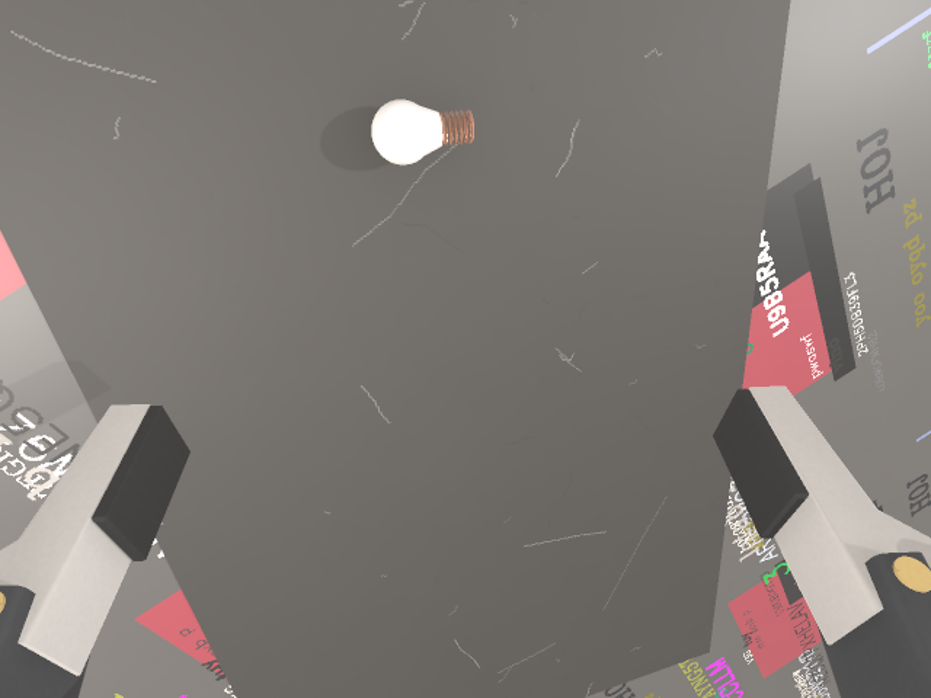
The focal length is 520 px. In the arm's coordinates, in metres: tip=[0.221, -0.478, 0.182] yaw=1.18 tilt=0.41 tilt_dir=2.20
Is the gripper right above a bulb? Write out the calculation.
Bulb: at (418, 130)
Where the gripper would land: (380, 258)
Error right in the image ≈ 0.015 m
Error up in the image ≈ 0.050 m
Image right, in the arm's axes = (cos(yaw), sin(yaw)) = (cos(1.18), sin(1.18)) = (0.381, 0.925)
Image up, in the arm's axes = (-sin(yaw), cos(yaw)) = (-0.925, 0.381)
Move = error right · image right + error up · image up = 0.015 · (0.381, 0.925) + 0.050 · (-0.925, 0.381) = (-0.041, 0.033) m
New position = tip + move = (0.221, -0.478) + (-0.041, 0.033) = (0.180, -0.445) m
Distance to move = √((-0.041)² + 0.033²) = 0.053 m
Lined up (within 0.02 m)? 0.053 ≥ 0.02, so no
